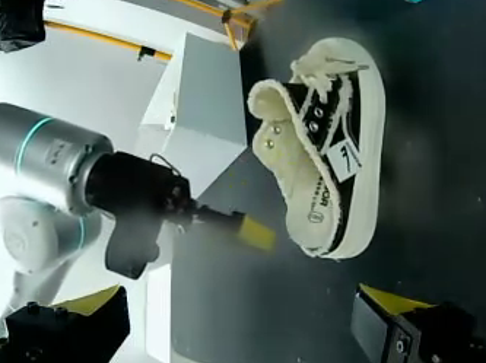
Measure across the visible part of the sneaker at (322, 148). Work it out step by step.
Actual size ~ 13.4 cm
Edges: (253, 148), (380, 148)
Apparent size = 380 - 253 = 127 px
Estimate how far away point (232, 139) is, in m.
0.554
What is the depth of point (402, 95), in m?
0.283
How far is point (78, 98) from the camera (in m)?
1.612
